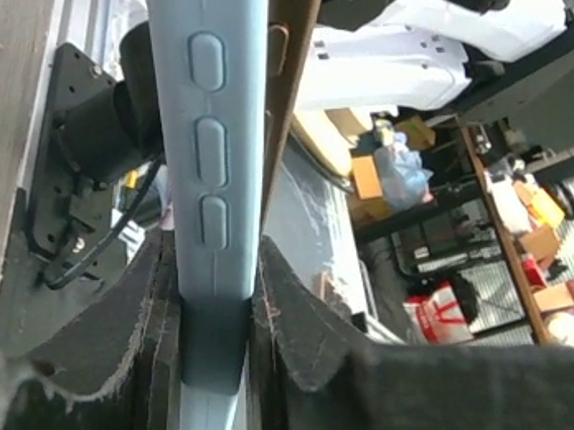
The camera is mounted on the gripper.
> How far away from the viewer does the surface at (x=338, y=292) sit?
around 33.1 in
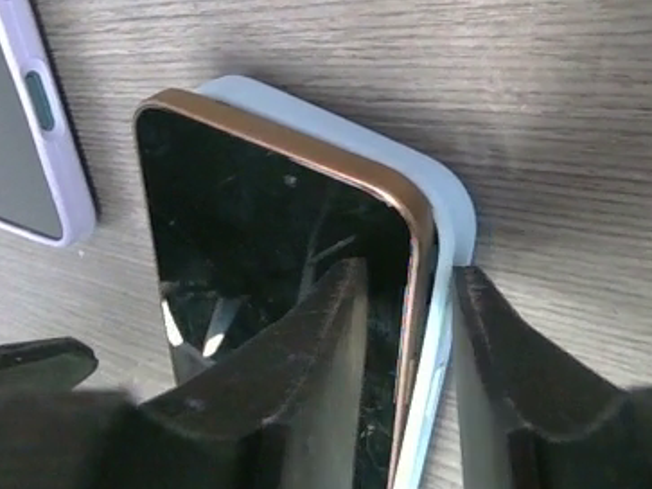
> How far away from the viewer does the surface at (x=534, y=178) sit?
around 5.4 in
